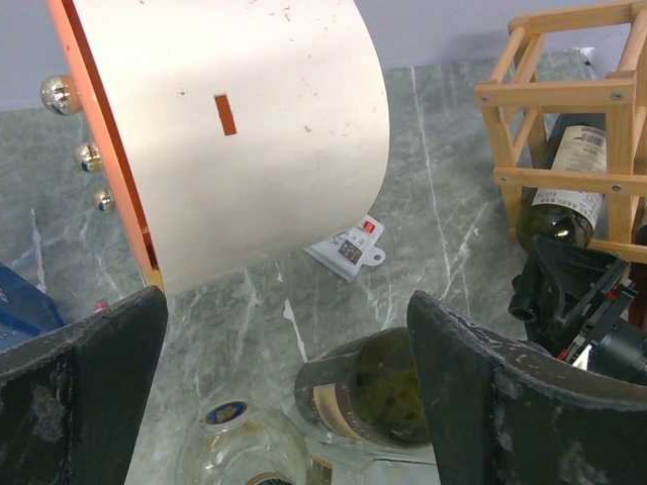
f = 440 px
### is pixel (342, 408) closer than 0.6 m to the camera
Yes

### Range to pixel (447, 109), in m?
0.610

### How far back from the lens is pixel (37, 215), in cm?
41.7

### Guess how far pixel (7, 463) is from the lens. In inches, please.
2.6

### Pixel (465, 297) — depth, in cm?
51.8

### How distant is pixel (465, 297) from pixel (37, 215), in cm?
46.9

